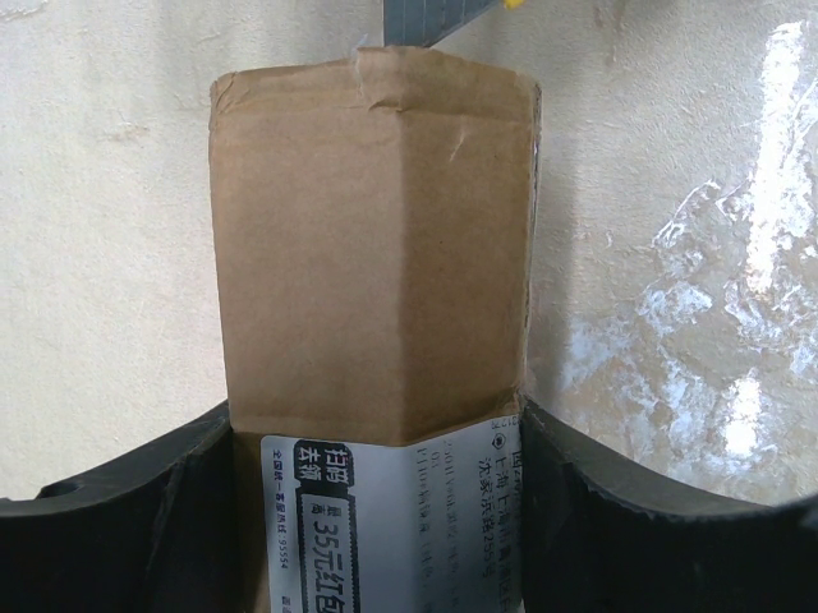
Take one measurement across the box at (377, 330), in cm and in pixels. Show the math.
Actual size ≈ 6.4 cm
Edges: (223, 330), (525, 330)
Size in the image = 525 − 223 = 302 px
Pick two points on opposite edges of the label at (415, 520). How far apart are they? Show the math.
Actual size ≈ 5.4 cm
Edges: (267, 530), (520, 513)
Size in the image = √((520 − 267)² + (530 − 513)²) = 254 px
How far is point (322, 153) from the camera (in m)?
0.093
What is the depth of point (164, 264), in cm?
22.4
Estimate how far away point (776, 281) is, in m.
0.151
